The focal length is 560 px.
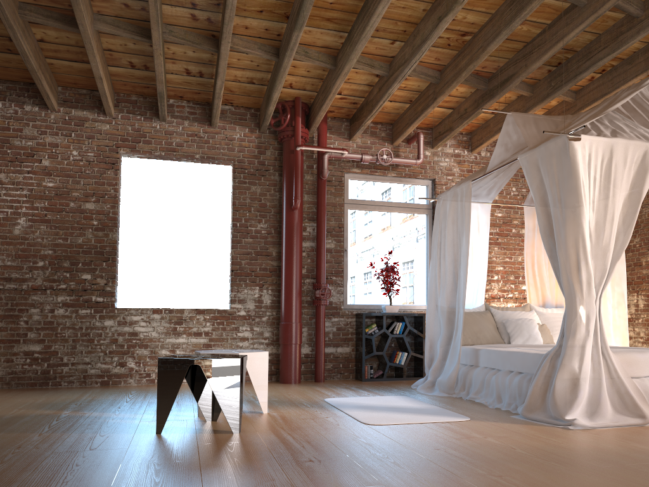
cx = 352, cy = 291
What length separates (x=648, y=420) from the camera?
12.8ft

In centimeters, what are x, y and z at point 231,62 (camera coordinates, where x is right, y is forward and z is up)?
(-128, 583, 239)

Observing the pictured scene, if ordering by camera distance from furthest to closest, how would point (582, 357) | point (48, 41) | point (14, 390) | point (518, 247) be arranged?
1. point (518, 247)
2. point (14, 390)
3. point (48, 41)
4. point (582, 357)

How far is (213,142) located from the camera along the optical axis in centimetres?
678

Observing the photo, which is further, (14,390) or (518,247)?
(518,247)

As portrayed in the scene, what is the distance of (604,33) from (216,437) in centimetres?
503

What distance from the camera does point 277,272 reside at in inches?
273

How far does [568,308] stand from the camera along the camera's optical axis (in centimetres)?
410

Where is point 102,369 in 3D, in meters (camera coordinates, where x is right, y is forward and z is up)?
(-2.81, 6.30, -0.87)

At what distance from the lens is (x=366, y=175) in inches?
292

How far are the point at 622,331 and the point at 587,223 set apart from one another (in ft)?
8.08

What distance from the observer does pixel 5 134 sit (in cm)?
614

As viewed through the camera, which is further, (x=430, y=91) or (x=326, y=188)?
(x=326, y=188)

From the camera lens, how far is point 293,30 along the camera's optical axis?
481 centimetres

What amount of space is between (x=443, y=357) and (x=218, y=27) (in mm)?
3875

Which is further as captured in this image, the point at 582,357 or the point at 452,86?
the point at 452,86

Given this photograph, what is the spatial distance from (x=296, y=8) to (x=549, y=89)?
3000mm

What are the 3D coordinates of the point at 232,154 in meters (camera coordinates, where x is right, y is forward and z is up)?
(-1.48, 6.84, 1.68)

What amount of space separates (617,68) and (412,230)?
3.01m

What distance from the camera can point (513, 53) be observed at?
5721 mm

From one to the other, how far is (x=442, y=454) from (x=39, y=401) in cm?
386

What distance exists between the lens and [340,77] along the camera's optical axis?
561 centimetres

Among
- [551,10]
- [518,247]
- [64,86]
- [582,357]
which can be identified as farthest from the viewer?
[518,247]
